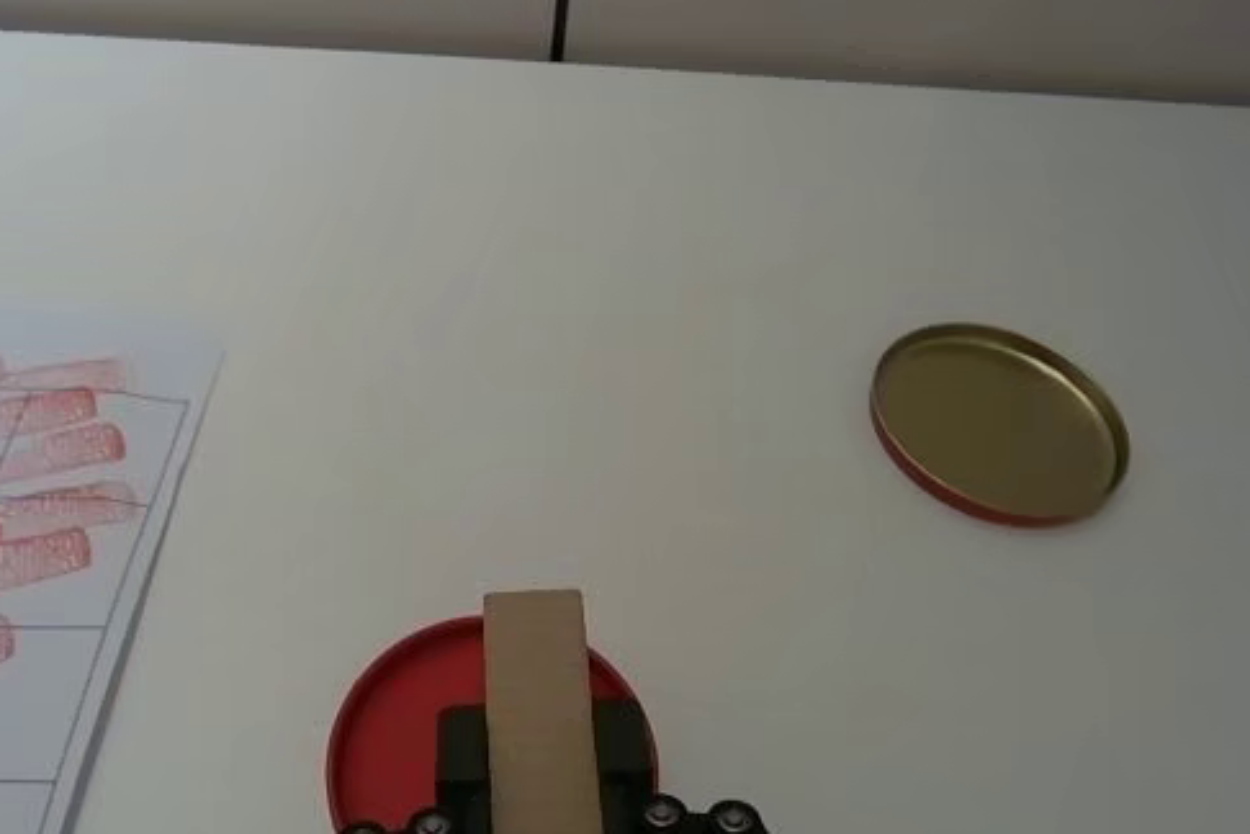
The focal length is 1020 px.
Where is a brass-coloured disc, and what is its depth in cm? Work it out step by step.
Pixel: (994, 423)
Endpoints: (877, 365), (1117, 484)
Span in the image = sqrt((1117 - 877)**2 + (484 - 365)**2) = 268 px
Real span ~ 6.8 cm
Depth = focal length * real span / span in the image = 1020 * 6.8 / 268 = 25.9 cm
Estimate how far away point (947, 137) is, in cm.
34.9
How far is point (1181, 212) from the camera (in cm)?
33.5
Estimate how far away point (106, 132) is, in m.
0.311
